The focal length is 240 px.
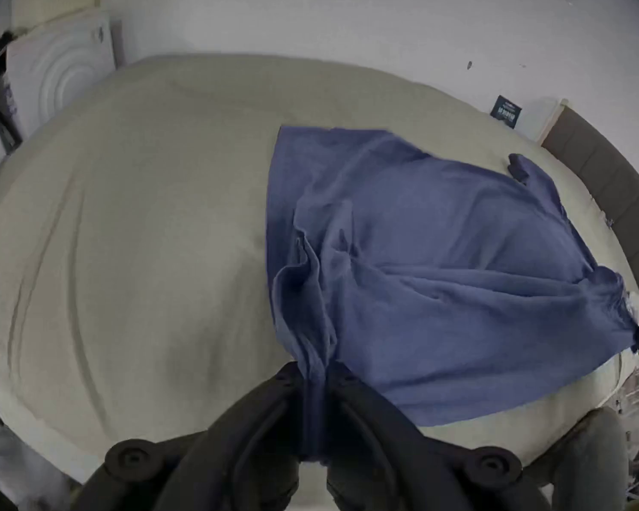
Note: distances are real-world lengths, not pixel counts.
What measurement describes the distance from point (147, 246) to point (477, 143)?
648 millimetres

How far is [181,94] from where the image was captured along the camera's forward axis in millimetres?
345

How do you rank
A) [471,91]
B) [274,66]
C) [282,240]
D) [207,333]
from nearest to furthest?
[207,333]
[282,240]
[274,66]
[471,91]

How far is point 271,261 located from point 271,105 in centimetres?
29.7

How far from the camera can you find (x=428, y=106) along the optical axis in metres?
0.548

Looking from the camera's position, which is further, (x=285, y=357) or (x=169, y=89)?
(x=169, y=89)

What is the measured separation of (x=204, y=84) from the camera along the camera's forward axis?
387mm

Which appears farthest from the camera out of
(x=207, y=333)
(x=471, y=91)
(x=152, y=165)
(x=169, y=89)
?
(x=471, y=91)

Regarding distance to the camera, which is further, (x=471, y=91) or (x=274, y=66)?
(x=471, y=91)

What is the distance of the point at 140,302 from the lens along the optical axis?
0.148 meters

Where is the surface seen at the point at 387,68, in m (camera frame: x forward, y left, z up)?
(0.814, -0.290, 0.801)

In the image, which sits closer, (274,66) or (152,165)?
(152,165)

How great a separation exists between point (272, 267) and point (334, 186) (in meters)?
0.105

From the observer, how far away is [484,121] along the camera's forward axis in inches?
27.00

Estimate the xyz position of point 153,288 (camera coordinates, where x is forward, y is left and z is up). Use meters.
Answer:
(0.155, 0.126, -0.024)

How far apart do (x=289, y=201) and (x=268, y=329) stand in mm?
114

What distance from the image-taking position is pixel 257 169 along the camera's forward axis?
0.241 m

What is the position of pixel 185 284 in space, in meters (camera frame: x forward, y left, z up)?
(0.163, 0.099, -0.021)

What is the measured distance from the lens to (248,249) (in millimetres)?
187

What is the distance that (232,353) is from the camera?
0.144 meters

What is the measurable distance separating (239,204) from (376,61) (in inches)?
40.04

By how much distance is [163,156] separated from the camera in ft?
0.770

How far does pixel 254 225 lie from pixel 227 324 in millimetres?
86
